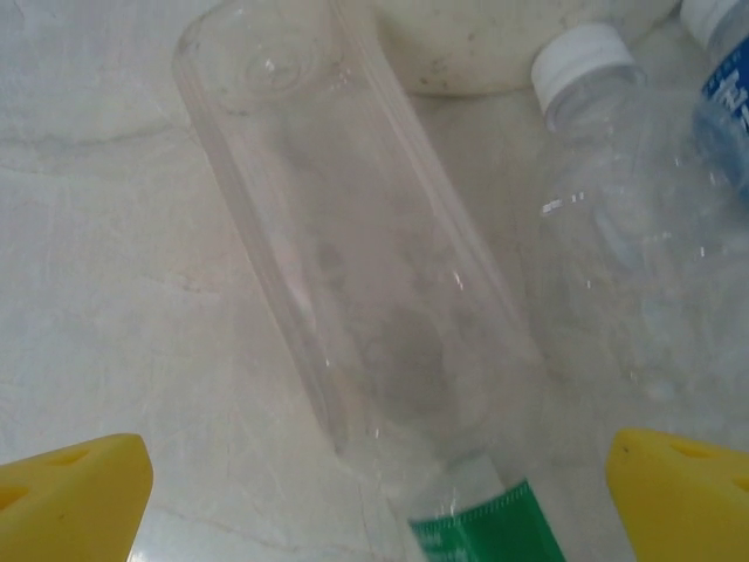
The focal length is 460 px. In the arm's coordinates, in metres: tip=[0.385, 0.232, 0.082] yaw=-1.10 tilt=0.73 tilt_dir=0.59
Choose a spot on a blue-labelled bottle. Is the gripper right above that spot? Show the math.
Blue-labelled bottle: at (728, 105)
Spot straight below the gripper: (397, 436)
Error right in the image: about 0.104 m
Error up in the image: about 0.095 m
Image right, in the arm's axes = (cos(yaw), sin(yaw)) = (cos(-1.10), sin(-1.10)) = (0.454, -0.891)
Image up, in the arm's axes = (-sin(yaw), cos(yaw)) = (0.891, 0.454)
Move = error right * image right + error up * image up = 0.104 * (0.454, -0.891) + 0.095 * (0.891, 0.454) = (0.132, -0.050) m
Goal = tip + move = (0.385, 0.232) + (0.132, -0.050) = (0.517, 0.182) m
Length of the move = sqrt(0.132^2 + (-0.050)^2) = 0.141 m
Lined up (within 0.02 m)? 0.141 >= 0.02, so no
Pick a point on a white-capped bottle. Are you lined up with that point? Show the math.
White-capped bottle: at (609, 211)
Spot straight below the gripper: (397, 436)
Error right in the image: about 0.079 m
Error up in the image: about 0.078 m
Image right, in the arm's axes = (cos(yaw), sin(yaw)) = (cos(-1.10), sin(-1.10)) = (0.454, -0.891)
Image up, in the arm's axes = (-sin(yaw), cos(yaw)) = (0.891, 0.454)
Move = error right * image right + error up * image up = 0.079 * (0.454, -0.891) + 0.078 * (0.891, 0.454) = (0.105, -0.035) m
Goal = tip + move = (0.385, 0.232) + (0.105, -0.035) = (0.490, 0.197) m
Length of the move = sqrt(0.105^2 + (-0.035)^2) = 0.111 m
Lined up (within 0.02 m)? 0.111 >= 0.02, so no
